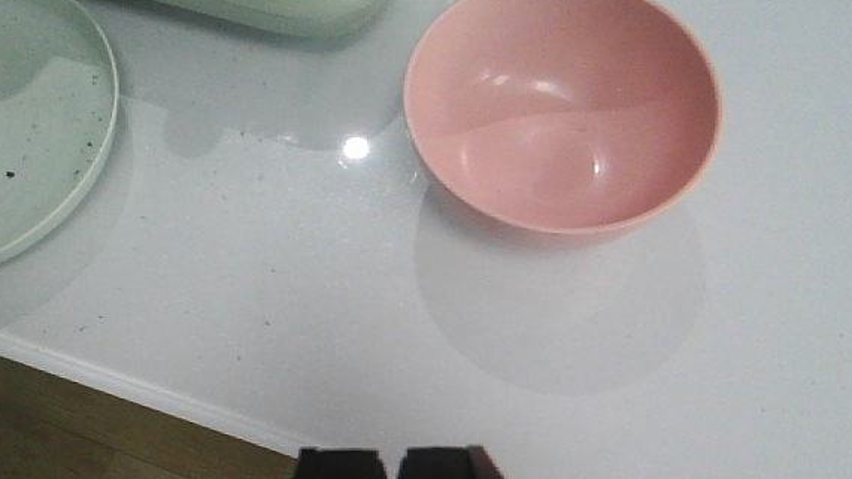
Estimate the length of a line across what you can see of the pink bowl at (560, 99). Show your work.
True size ≈ 13.5 cm
Edges: (414, 54), (709, 153)
Size in pixels = √((709 − 414)² + (153 − 54)²) = 311 px
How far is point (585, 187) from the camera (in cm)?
35.7
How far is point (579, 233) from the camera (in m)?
0.292
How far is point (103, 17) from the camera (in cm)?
41.1
